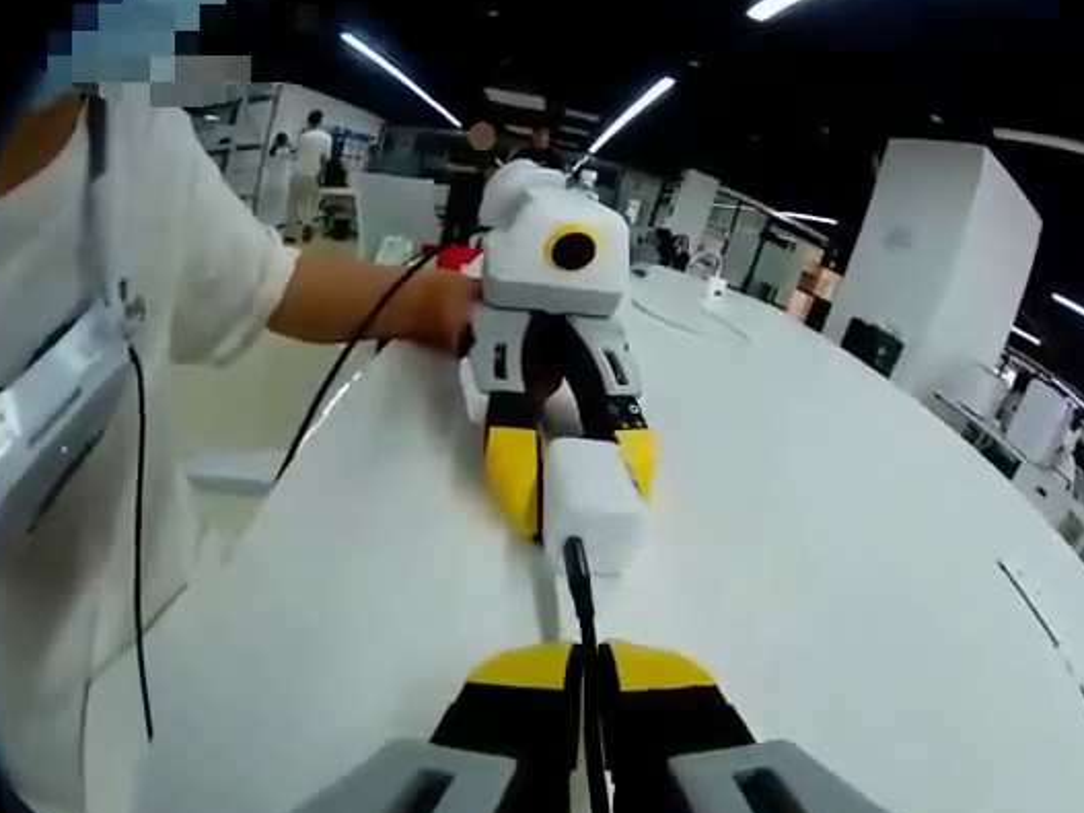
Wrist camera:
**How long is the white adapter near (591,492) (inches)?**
It comes to about 2 inches.

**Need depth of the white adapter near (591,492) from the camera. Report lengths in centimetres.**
Roughly 16 centimetres.

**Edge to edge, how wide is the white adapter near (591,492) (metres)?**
Looks like 0.04 metres.

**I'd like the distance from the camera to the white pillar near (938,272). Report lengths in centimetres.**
It's 193 centimetres away.

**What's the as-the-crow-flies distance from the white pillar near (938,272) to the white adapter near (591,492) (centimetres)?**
Estimated: 309 centimetres.

